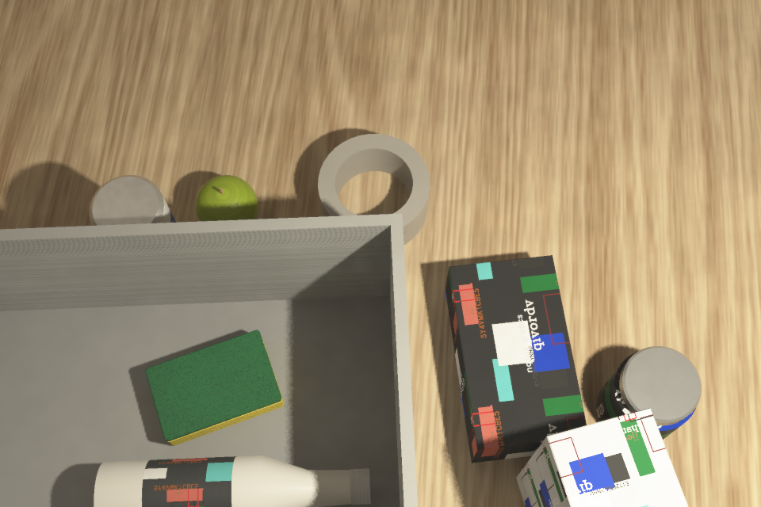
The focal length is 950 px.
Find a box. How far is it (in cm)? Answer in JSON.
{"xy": [512, 356], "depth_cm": 84.0}
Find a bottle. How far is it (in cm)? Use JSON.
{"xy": [227, 484], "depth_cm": 79.8}
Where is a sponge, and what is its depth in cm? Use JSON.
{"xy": [214, 387], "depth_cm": 86.4}
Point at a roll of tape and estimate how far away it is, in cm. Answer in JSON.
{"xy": [380, 160], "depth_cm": 96.0}
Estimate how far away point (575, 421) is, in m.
0.817
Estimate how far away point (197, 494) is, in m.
0.796
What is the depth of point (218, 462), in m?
0.816
